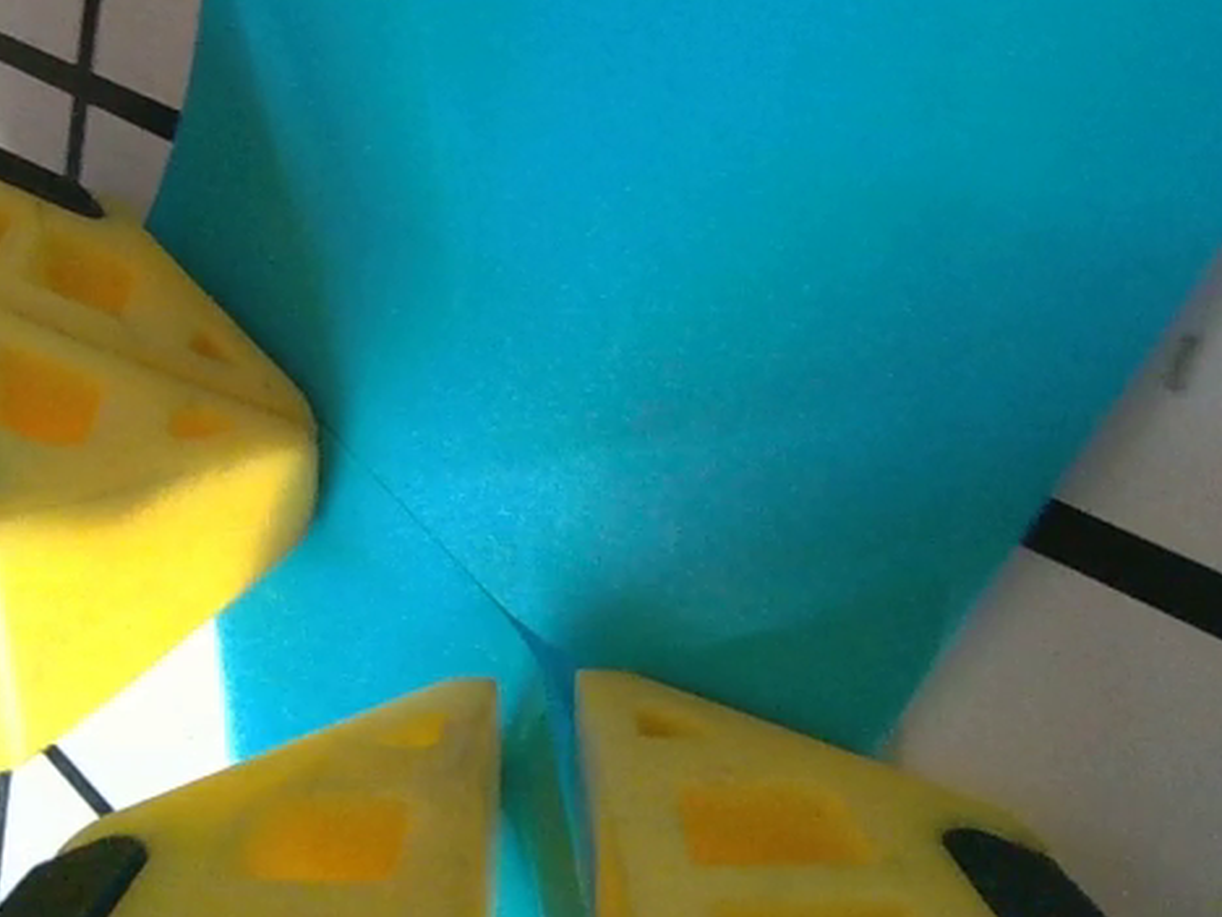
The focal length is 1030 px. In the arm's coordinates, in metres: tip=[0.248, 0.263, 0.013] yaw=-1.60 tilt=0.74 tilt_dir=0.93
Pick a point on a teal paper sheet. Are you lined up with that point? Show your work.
Teal paper sheet: at (729, 121)
Where the gripper would land if lowered straight down: (561, 715)
Offset right in the image ≈ 0.018 m
Offset up in the image ≈ 0.053 m
Image right, in the arm's axes = (cos(yaw), sin(yaw)) = (cos(-1.60), sin(-1.60)) = (-0.029, -1.000)
Image up, in the arm's axes = (-sin(yaw), cos(yaw)) = (1.000, -0.029)
Move = offset right × image right + offset up × image up = 0.018 × (-0.029, -1.000) + 0.053 × (1.000, -0.029) = (0.052, -0.020) m
New position = tip + move = (0.248, 0.263) + (0.052, -0.020) = (0.300, 0.243) m
Length of the move = √(0.052² + (-0.020)²) = 0.056 m
Lined up (within 0.02 m)? 0.056 ≥ 0.02, so no
